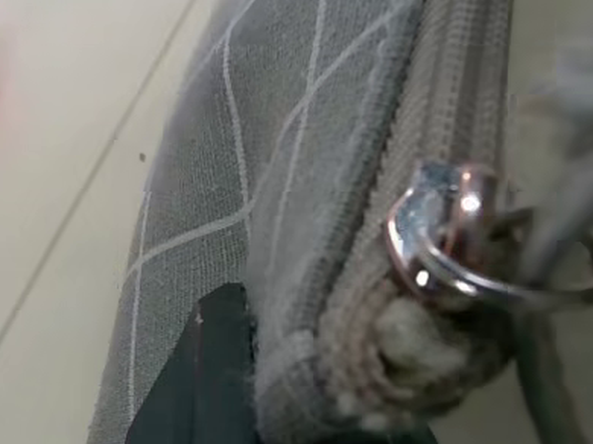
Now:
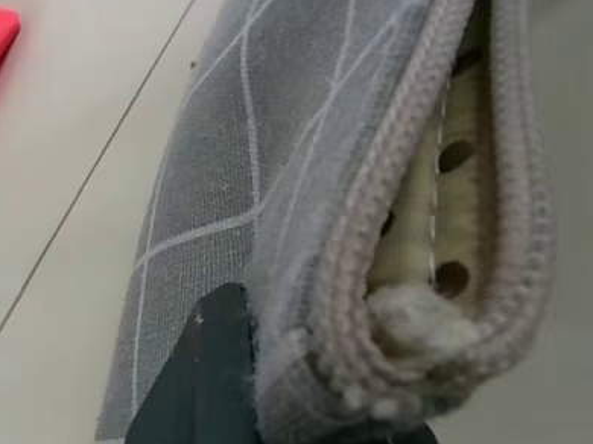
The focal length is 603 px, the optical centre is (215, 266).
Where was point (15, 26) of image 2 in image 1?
out of view
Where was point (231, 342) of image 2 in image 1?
on the gripper
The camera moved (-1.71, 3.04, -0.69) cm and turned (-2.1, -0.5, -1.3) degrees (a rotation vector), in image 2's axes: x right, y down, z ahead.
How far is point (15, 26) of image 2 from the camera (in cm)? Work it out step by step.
Match in image 1: out of view, so can't triangulate
Depth: about 46.2 cm
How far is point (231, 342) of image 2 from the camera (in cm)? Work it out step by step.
Match in image 1: it moves with the camera, so can't triangulate
Depth: about 7.0 cm
